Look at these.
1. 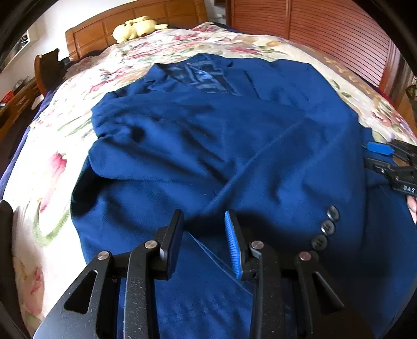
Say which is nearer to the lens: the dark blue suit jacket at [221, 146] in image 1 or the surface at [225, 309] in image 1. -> The surface at [225, 309] in image 1
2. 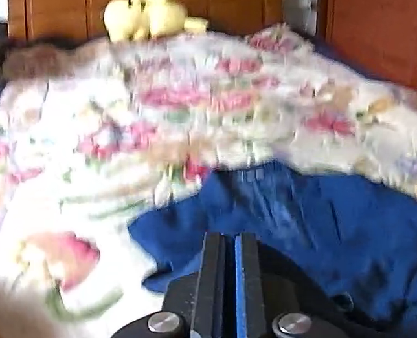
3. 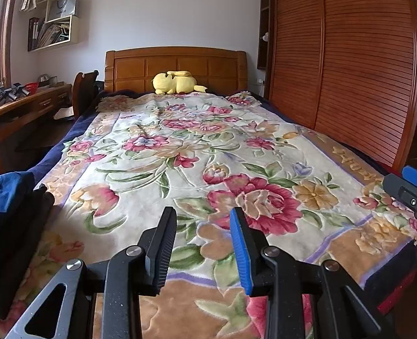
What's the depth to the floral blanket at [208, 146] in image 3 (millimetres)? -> 839 millimetres
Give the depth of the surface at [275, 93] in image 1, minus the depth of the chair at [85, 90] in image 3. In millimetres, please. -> -879 millimetres
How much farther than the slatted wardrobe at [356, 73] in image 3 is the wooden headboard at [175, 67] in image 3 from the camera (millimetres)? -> 913 millimetres
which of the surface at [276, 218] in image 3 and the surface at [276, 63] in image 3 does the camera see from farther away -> The surface at [276, 63] in image 3
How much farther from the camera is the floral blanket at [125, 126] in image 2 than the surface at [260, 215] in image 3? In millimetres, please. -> 467 millimetres
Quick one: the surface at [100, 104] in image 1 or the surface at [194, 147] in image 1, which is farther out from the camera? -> The surface at [100, 104] in image 1
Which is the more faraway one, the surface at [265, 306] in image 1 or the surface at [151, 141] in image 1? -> The surface at [151, 141] in image 1
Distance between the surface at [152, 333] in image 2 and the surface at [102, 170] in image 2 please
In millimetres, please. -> 712 millimetres
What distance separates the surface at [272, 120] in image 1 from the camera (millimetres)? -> 190 millimetres
